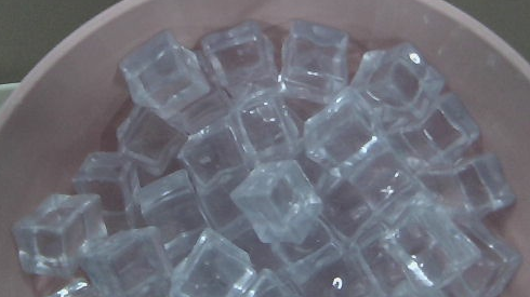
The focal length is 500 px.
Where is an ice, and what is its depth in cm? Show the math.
Position in the image: (275, 197)
Endpoints: (255, 168), (304, 237)
Span in the image = √((304 − 255)² + (237 − 168)²) = 85 px
True span ≈ 3.0 cm
Distance from the camera = focal length × true span / span in the image = 500 × 3.0 / 85 = 17.6 cm
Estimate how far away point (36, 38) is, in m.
0.248
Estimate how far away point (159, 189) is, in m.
0.191
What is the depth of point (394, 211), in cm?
18.4
